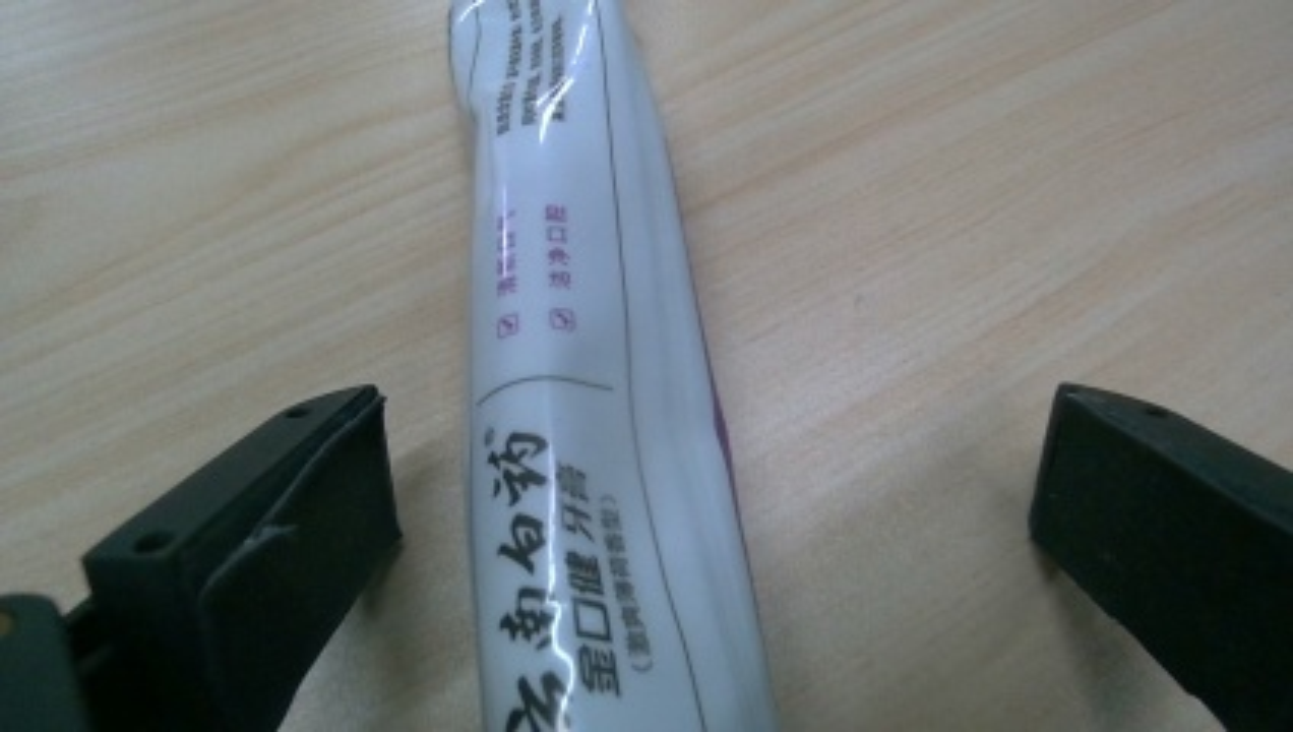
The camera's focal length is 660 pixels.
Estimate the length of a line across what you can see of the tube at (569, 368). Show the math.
Real span ≈ 3.2 cm
Opposite edges: (471, 376), (705, 358)
Span in pixels = sqrt((705 - 471)^2 + (376 - 358)^2) = 235 px
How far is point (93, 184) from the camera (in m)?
0.134
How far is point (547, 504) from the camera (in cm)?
7.1
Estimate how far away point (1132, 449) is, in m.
0.071
